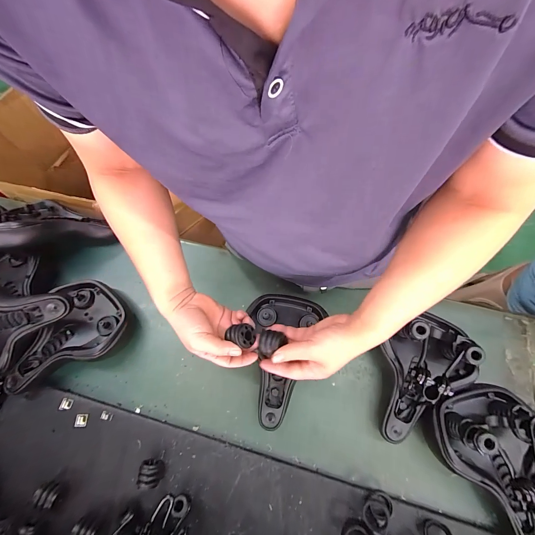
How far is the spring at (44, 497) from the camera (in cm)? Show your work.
Edge pixels: (32, 495), (59, 495)
Actual span ≈ 4.6 cm
Apparent span = 59 - 32 = 27 px
Focal length ≈ 270 px
Distance = focal length * actual span / apparent span = 270 * 4.6 / 27 = 46.0 cm
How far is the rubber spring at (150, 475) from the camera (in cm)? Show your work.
Edge pixels: (150, 458), (150, 489)
Actual span ≈ 5.5 cm
Apparent span = 489 - 458 = 31 px
Distance = focal length * actual span / apparent span = 270 * 5.5 / 31 = 47.9 cm
